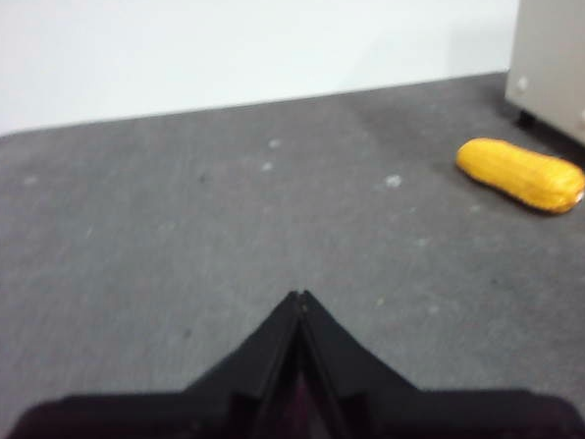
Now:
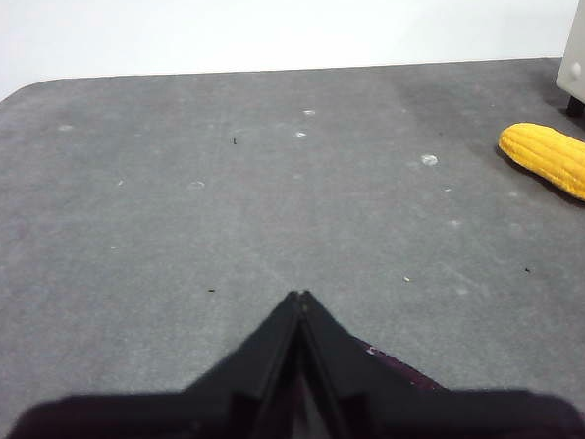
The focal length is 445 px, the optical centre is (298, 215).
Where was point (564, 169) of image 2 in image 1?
[520, 180]
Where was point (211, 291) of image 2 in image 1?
[187, 333]
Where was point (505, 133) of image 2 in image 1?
[462, 149]
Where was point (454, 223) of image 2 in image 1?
[422, 242]
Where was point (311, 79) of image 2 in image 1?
[274, 111]
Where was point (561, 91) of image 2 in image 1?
[512, 105]
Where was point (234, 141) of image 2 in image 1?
[202, 179]
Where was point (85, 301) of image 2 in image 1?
[60, 357]
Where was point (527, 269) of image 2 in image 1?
[494, 281]
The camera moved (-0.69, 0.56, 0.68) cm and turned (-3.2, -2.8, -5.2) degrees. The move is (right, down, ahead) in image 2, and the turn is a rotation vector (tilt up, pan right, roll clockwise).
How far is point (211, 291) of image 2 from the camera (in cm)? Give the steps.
Match in image 1: (187, 333)
Lens distortion: small
Without the rotation = (187, 333) rotated by (3.2, 2.8, 5.2) degrees = (202, 296)
Shift in x = 202 - 211 = -9 px, too small to triangulate
Depth: about 30.4 cm
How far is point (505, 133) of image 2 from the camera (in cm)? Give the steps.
Match in image 1: (462, 149)
Lens distortion: small
Without the rotation = (462, 149) rotated by (3.2, 2.8, 5.2) degrees = (495, 138)
Shift in x = 495 - 505 = -10 px
Pixels from centre = 495 - 298 = 197 px
Depth = (focal length * move right - pixels from centre * move ahead) / shift = (445 * (-0.69) - 197 * 0.68) / (-10) = (-307.05 - 133.96) / (-10) = -441.01 / (-10) = 44.1 cm
